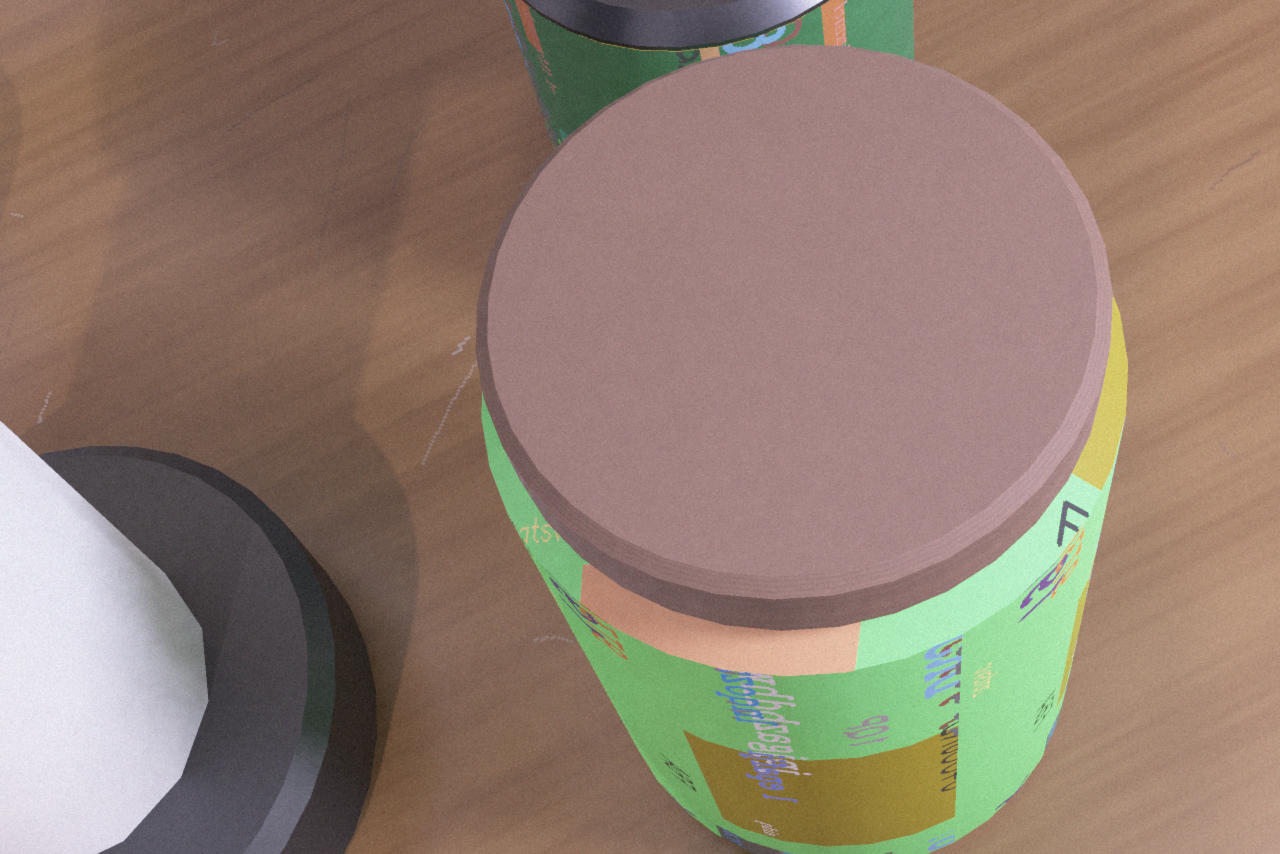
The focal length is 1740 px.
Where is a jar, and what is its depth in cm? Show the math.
Location: (811, 435)
Opposite edges: (487, 449), (1118, 449)
Apparent span = 1118 - 487 = 631 px
Actual span ≈ 8.3 cm
Depth = focal length × actual span / apparent span = 1740 × 8.3 / 631 = 22.9 cm
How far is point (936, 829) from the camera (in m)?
0.304
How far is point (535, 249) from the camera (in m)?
0.227
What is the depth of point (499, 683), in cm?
35.1
